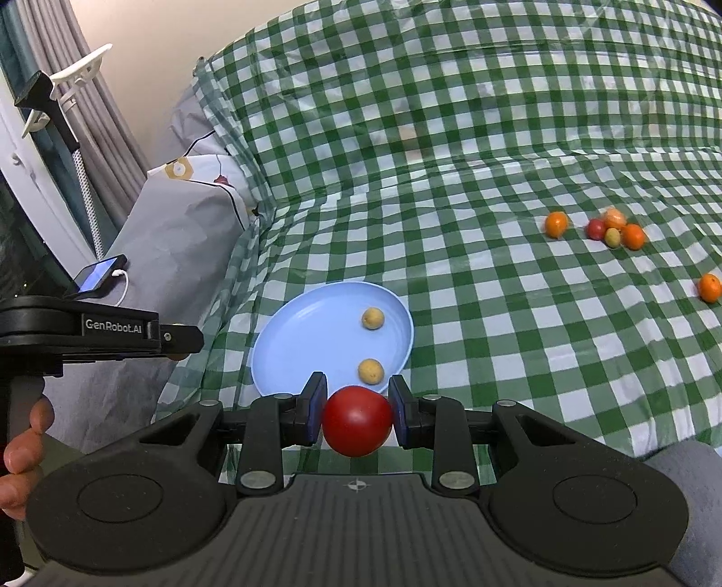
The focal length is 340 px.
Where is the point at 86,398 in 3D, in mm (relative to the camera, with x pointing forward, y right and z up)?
(289, -318, -113)

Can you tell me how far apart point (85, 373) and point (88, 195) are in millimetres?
585

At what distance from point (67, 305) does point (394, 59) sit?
26.33 inches

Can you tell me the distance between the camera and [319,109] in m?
0.610

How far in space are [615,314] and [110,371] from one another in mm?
605

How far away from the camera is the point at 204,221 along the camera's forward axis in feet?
1.786

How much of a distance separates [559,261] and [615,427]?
0.239 meters

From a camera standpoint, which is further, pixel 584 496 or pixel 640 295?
pixel 640 295

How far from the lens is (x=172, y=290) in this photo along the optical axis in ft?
1.468

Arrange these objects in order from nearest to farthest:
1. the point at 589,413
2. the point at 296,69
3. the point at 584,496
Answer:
the point at 584,496
the point at 589,413
the point at 296,69

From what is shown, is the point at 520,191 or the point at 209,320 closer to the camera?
the point at 209,320

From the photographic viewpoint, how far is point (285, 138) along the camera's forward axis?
2.114 feet

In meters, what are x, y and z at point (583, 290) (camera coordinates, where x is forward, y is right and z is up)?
(0.350, 0.277, 0.015)

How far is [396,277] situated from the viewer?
0.464 m

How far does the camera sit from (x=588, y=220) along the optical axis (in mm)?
424

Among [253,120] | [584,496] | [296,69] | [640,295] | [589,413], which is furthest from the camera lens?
[253,120]

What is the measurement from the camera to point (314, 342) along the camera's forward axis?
417 millimetres

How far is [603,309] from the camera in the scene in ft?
1.051

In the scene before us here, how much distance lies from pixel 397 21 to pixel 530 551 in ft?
2.419

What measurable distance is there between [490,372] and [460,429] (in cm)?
26.8

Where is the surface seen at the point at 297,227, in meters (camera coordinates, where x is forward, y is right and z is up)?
(0.621, -0.114, 0.141)

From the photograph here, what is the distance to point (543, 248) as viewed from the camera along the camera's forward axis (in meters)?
0.417

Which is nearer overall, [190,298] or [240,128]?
[190,298]
